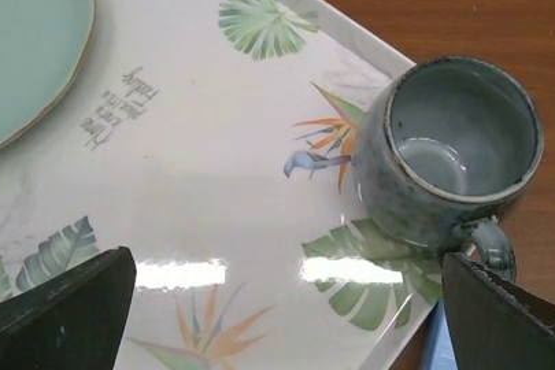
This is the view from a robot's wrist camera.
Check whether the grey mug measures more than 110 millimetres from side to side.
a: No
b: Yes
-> a
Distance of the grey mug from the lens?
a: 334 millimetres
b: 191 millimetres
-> a
